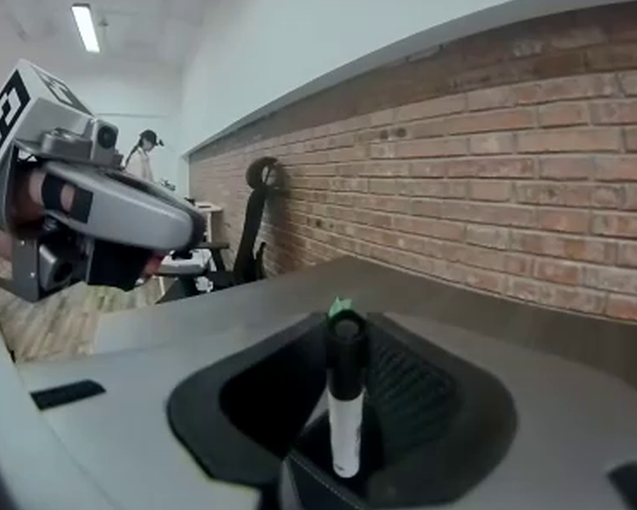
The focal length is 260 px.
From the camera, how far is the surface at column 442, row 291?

66.6 cm

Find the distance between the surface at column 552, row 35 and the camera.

29.6 cm

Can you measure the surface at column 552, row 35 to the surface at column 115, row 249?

80.6 cm

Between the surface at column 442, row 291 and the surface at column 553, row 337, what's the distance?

30.4 cm

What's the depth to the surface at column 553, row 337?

39.7 cm

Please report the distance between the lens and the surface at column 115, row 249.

16.6 cm

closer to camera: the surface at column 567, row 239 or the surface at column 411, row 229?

The surface at column 567, row 239

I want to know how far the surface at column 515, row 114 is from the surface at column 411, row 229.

43.8 cm

